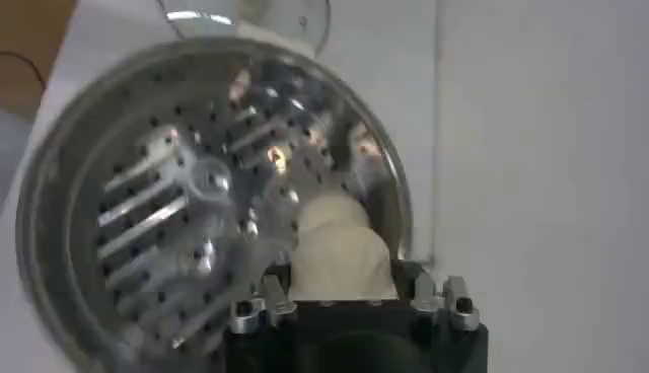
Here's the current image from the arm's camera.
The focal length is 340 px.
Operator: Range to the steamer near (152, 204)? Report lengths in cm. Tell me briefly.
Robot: Looks like 29.9 cm.
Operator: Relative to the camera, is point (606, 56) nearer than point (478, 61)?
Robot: Yes.
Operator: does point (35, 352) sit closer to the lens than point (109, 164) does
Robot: No.
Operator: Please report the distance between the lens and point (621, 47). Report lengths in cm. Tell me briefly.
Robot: Looks like 47.1 cm.
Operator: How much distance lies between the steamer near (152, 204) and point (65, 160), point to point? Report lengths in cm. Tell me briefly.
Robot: About 7.4 cm, straight-line.
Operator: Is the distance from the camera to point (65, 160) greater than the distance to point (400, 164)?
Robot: No.
